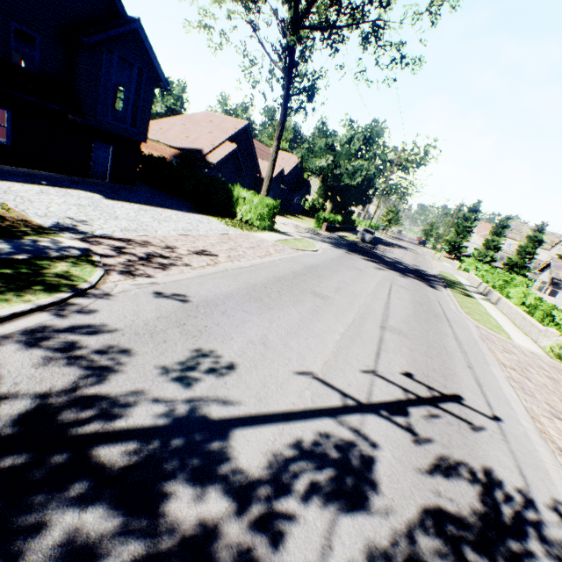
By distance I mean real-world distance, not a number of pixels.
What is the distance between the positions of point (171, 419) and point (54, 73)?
18770 mm

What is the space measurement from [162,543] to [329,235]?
28377 mm

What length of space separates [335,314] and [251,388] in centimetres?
495

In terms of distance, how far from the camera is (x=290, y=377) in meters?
5.30

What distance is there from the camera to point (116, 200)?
46.8 ft

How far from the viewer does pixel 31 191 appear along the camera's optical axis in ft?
36.5

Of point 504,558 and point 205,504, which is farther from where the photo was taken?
point 504,558

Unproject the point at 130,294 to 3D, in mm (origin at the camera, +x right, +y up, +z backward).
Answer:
(-3350, -303, -6250)

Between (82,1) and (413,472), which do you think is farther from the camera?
(82,1)

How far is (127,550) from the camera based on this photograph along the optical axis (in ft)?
7.91

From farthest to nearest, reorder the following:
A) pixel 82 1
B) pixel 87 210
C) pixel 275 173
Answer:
pixel 275 173
pixel 82 1
pixel 87 210

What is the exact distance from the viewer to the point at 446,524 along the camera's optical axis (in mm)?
3525

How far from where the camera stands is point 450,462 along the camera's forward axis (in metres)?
4.55

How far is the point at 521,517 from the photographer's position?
13.0 ft

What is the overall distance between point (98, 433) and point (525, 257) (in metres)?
69.1

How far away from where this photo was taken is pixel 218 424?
12.6 feet

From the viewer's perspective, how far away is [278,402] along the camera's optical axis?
4.59 meters

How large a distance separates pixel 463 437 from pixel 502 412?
7.26 feet

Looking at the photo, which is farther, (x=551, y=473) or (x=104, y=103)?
(x=104, y=103)

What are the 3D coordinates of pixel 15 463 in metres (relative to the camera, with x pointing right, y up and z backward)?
(-2.59, -1.77, -2.74)

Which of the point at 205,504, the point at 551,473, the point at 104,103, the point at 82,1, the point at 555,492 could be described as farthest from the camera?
the point at 104,103

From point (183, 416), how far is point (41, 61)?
18.7m

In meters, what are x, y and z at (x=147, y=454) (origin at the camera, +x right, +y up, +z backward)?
(-1.51, -1.97, -3.20)
